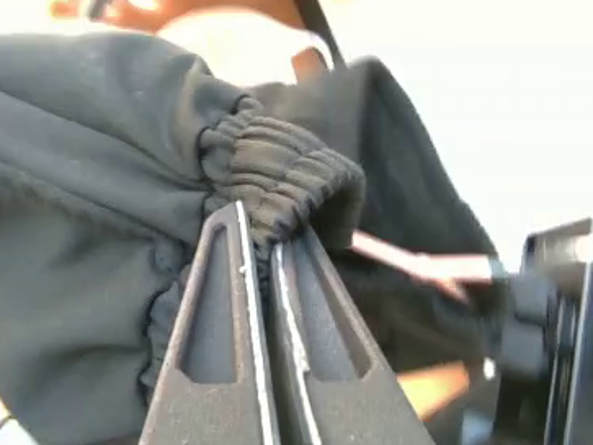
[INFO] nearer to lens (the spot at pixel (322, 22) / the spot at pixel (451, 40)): the spot at pixel (451, 40)
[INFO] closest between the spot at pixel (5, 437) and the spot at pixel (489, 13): the spot at pixel (5, 437)
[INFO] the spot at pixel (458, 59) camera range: 1.4 metres
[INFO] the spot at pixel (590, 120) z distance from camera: 1.2 metres
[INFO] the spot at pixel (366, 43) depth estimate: 1.5 metres
